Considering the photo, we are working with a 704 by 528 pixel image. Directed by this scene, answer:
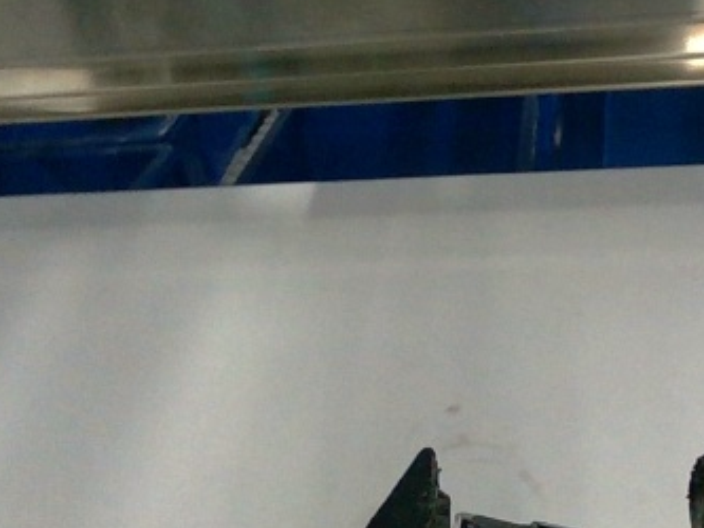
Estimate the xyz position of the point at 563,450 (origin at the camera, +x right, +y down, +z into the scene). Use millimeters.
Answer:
(91, 81, 357)

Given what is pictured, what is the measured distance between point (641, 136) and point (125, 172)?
0.679m

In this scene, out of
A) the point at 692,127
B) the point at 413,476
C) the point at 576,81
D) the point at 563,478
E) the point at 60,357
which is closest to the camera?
the point at 413,476

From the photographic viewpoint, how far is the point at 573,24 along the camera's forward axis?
1.275ft

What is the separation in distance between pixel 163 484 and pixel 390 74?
0.721 ft

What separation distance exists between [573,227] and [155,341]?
0.229 meters

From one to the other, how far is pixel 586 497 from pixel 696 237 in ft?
0.555

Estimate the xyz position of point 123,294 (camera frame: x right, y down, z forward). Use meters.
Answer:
(-0.122, 0.017, 0.491)

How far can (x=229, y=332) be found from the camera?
1.485 feet

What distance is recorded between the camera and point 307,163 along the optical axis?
122.6 centimetres

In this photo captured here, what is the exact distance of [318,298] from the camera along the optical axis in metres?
0.456

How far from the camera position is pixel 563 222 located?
460mm

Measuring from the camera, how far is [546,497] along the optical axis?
1.125ft

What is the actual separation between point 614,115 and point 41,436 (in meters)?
0.536

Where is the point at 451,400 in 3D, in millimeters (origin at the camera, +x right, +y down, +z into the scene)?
(46, 63, 389)

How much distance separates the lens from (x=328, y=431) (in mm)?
393

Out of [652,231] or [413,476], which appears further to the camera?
[652,231]

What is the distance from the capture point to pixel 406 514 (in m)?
0.080

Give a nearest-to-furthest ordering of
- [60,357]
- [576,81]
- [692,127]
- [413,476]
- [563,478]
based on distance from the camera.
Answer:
[413,476]
[563,478]
[576,81]
[60,357]
[692,127]

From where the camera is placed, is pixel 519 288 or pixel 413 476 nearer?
pixel 413 476

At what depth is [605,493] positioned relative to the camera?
0.338 metres

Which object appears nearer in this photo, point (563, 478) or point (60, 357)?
point (563, 478)

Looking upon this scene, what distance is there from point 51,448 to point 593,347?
0.849ft
